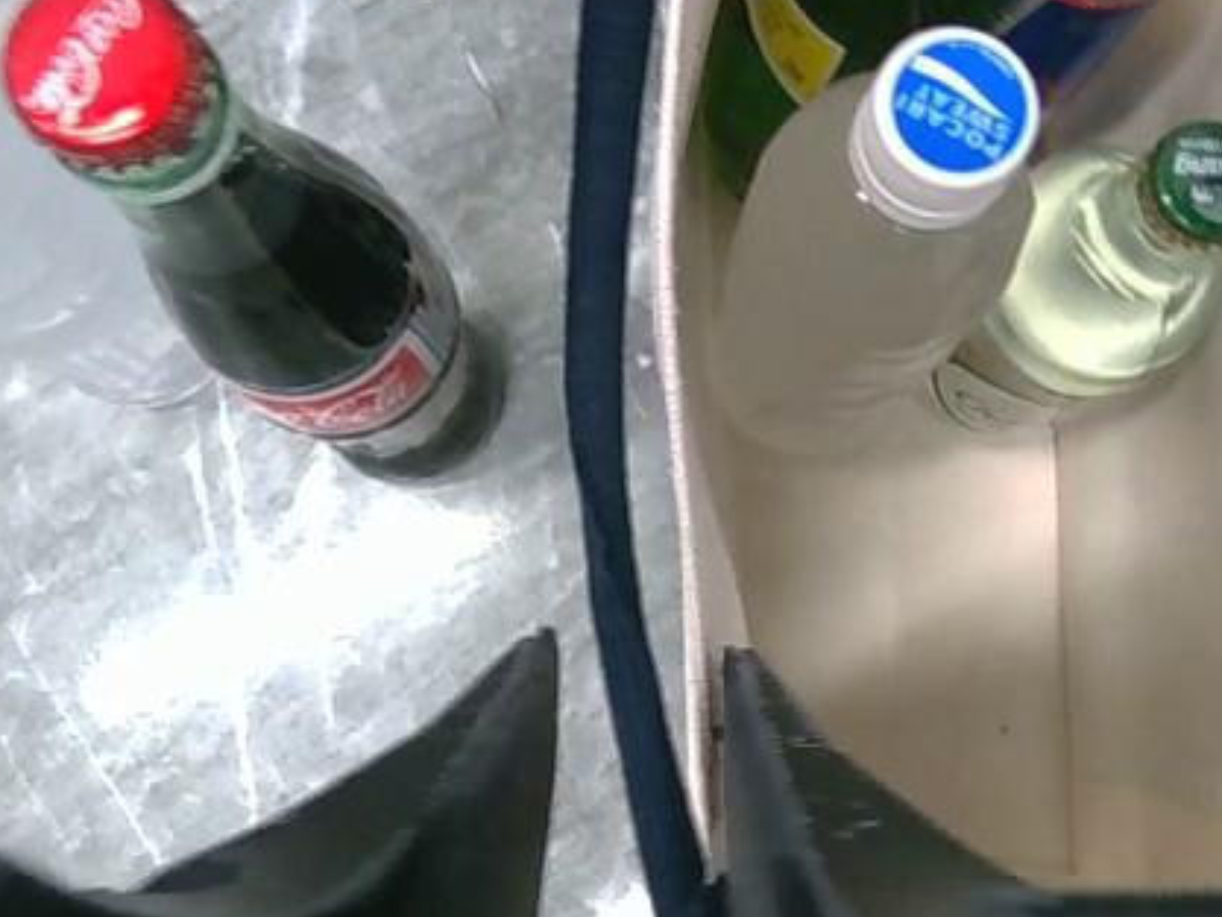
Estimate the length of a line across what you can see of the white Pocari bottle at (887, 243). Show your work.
Physical span ≈ 5.9 cm
Opposite edges: (747, 197), (1003, 282)
Span in the image = sqrt((1003 - 747)^2 + (282 - 197)^2) = 270 px
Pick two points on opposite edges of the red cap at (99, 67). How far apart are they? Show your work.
Physical span ≈ 2.6 cm
Opposite edges: (4, 67), (200, 67)
Span in the image = 200 - 4 = 196 px
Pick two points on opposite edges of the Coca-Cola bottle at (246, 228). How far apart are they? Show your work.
Physical span ≈ 4.3 cm
Opposite edges: (168, 307), (326, 149)
Span in the image = sqrt((326 - 168)^2 + (307 - 149)^2) = 223 px
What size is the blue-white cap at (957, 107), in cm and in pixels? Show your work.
Physical span ≈ 3.5 cm
Opposite edges: (880, 210), (1003, 46)
Span in the image = sqrt((1003 - 880)^2 + (210 - 46)^2) = 205 px
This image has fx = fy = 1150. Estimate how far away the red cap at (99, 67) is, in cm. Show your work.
Depth = focal length * physical span / span in the image = 1150 * 2.6 / 196 = 15.3 cm
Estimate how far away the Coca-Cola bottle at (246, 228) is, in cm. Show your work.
Depth = focal length * physical span / span in the image = 1150 * 4.3 / 223 = 22.2 cm
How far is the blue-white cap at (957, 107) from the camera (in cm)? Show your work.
Depth = focal length * physical span / span in the image = 1150 * 3.5 / 205 = 19.6 cm
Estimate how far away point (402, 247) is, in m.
0.252
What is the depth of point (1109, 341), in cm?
28.8
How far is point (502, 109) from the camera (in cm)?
41.0
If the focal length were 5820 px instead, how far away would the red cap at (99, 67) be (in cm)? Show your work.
Depth = focal length * physical span / span in the image = 5820 * 2.6 / 196 = 77.2 cm
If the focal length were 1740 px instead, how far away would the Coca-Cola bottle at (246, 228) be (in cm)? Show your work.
Depth = focal length * physical span / span in the image = 1740 * 4.3 / 223 = 33.6 cm
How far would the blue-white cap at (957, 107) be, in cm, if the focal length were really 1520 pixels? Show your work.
Depth = focal length * physical span / span in the image = 1520 * 3.5 / 205 = 26.0 cm
